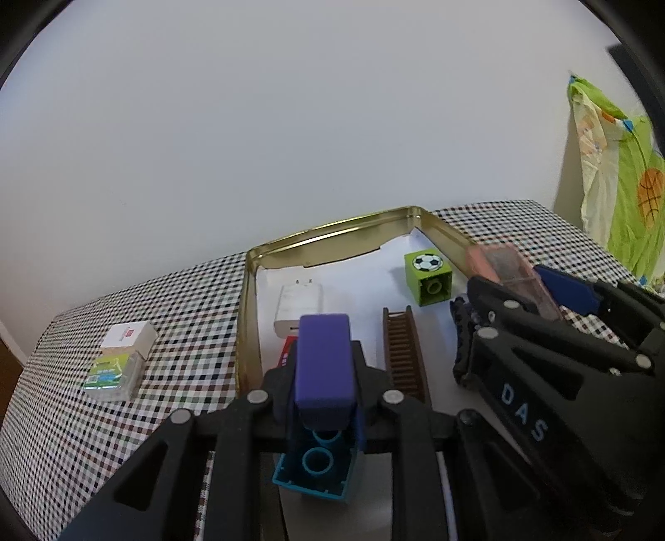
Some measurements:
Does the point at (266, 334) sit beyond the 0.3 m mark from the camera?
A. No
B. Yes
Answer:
A. No
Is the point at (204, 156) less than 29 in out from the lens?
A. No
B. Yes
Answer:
B. Yes
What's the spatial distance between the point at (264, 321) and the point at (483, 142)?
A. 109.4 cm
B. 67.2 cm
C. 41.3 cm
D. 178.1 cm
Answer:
C. 41.3 cm
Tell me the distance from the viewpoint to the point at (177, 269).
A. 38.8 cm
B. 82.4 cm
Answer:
A. 38.8 cm
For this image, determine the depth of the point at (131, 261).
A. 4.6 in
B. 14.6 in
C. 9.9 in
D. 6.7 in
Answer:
B. 14.6 in
